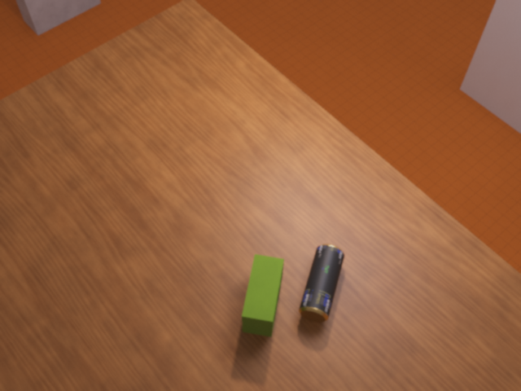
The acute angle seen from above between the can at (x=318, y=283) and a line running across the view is 73 deg.
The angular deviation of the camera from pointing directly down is 33 deg.
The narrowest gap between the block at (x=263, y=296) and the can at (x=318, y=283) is 3.9 centimeters.
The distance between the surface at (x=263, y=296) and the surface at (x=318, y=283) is 10.4 centimeters.
